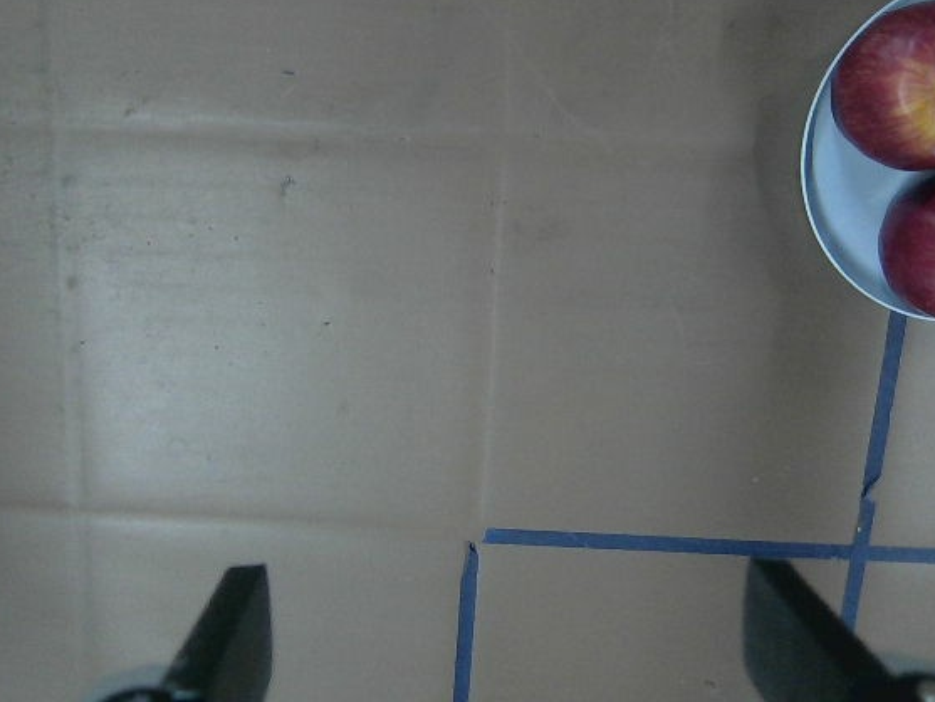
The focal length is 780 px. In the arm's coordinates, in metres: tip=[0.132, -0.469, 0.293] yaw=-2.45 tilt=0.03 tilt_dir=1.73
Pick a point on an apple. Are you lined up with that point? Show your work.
Apple: pixel (905, 79)
Going straight down, the gripper lands at: (477, 336)
Gap right in the picture ≈ 0.196 m
Gap up in the picture ≈ 0.129 m
Picture right, in the arm's axes = (cos(yaw), sin(yaw)) = (cos(-2.45), sin(-2.45)) = (-0.770, -0.638)
Picture up, in the arm's axes = (-sin(yaw), cos(yaw)) = (0.638, -0.770)
Move = gap right × picture right + gap up × picture up = 0.196 × (-0.770, -0.638) + 0.129 × (0.638, -0.770) = (-0.069, -0.224) m
Target = tip + move = (0.132, -0.469) + (-0.069, -0.224) = (0.063, -0.693) m
Length of the move = √((-0.069)² + (-0.224)²) = 0.234 m
Lined up (within 0.02 m)? 0.234 ≥ 0.02, so no
